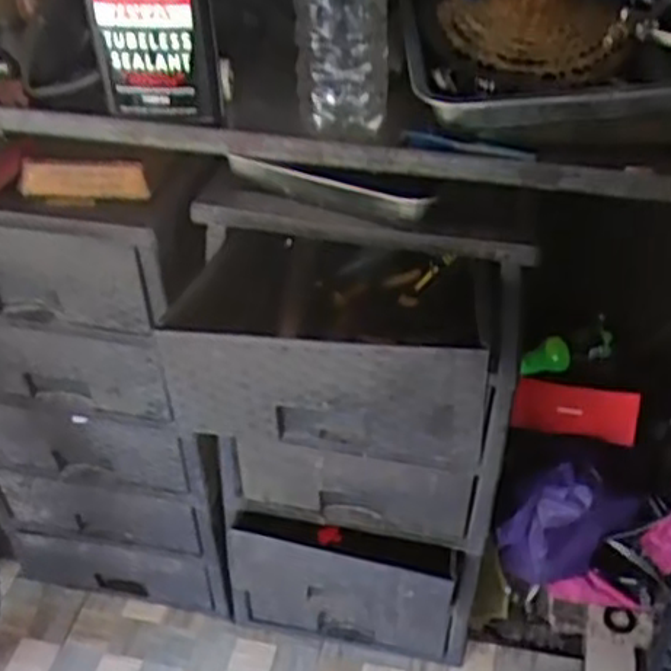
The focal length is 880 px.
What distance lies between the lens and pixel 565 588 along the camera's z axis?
1.40 meters

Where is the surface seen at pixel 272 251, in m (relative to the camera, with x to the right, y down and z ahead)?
(-0.067, -0.091, 0.957)

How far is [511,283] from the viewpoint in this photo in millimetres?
908

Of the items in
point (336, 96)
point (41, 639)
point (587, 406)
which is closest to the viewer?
point (336, 96)

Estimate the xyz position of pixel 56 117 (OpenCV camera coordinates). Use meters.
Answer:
(-0.264, -0.207, 0.851)

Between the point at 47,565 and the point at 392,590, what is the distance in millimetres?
593

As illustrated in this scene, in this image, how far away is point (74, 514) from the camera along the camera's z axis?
4.299 feet

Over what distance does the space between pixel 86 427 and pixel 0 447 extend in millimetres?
168

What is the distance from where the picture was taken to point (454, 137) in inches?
31.24

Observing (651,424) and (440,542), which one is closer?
(440,542)

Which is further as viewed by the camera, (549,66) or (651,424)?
(651,424)

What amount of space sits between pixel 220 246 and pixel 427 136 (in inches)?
10.26

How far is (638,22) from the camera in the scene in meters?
0.78

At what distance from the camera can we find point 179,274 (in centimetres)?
96.1

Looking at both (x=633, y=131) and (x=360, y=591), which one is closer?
(x=633, y=131)

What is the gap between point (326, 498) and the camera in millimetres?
1167

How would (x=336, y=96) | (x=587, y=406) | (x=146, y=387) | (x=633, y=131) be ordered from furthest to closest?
(x=587, y=406)
(x=146, y=387)
(x=336, y=96)
(x=633, y=131)

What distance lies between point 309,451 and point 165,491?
0.25m

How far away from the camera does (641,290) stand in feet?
4.08

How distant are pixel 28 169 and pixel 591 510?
0.82 meters

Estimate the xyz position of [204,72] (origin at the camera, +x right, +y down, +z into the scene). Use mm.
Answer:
(-119, -240, 816)

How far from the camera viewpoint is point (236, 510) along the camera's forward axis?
3.940 feet

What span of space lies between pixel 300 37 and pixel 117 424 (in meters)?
0.58
